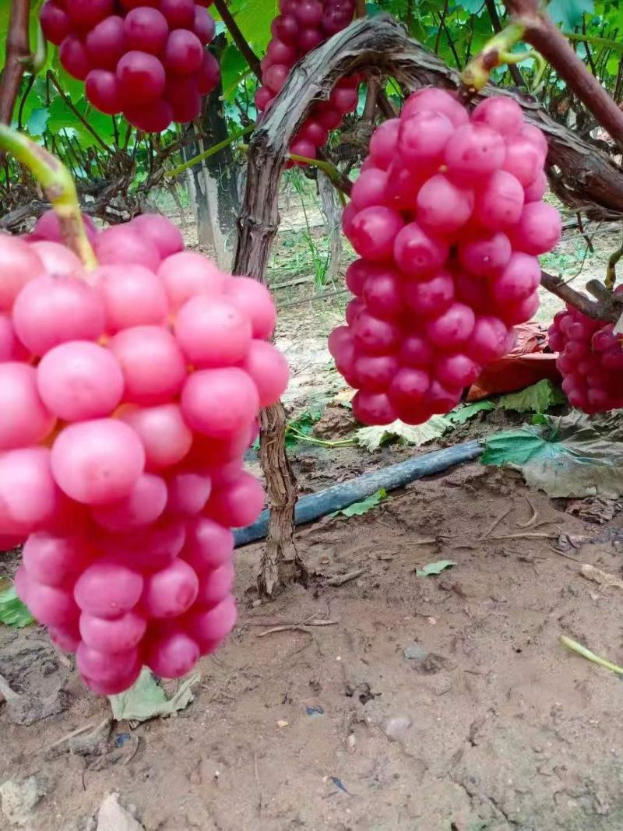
<question>In the real world, how long is the twig on ground at (298, 625)?
Options: 0.036 meters | 0.068 meters</question>
<answer>0.068 meters</answer>
<question>I'm about to grab the black irrigation hose. How wide is it (metres)?</question>
<answer>0.023 meters.</answer>
<question>Can you tell me whether the black irrigation hose or the twig on ground at (298, 625) is closer to the camera?
Options: the twig on ground | the black irrigation hose</question>
<answer>the twig on ground</answer>
<question>What length does the pink grape bunch at (441, 251) have?
Options: 0.644 meters | 0.349 meters | 0.189 meters | 1.189 meters</question>
<answer>0.189 meters</answer>
<question>How much distance lies between the black irrigation hose at (366, 486) and the pink grape bunch at (441, 251), point to point?
Options: 0.573 meters | 0.352 meters</question>
<answer>0.573 meters</answer>
